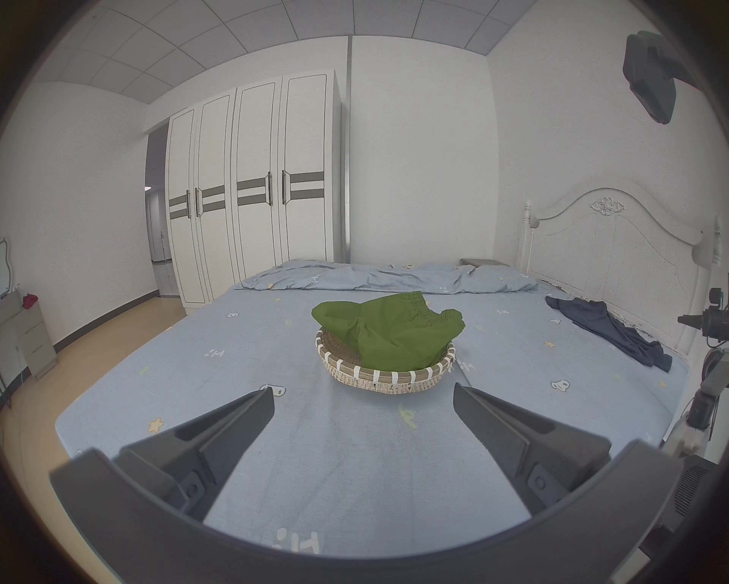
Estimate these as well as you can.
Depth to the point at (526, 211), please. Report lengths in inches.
48.7 in

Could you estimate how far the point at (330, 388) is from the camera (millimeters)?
346 mm

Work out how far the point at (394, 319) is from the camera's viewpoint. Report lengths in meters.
0.456 m

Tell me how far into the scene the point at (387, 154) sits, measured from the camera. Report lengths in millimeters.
1612 mm

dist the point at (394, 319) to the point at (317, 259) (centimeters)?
108.7 cm

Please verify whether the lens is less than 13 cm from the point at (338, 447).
no

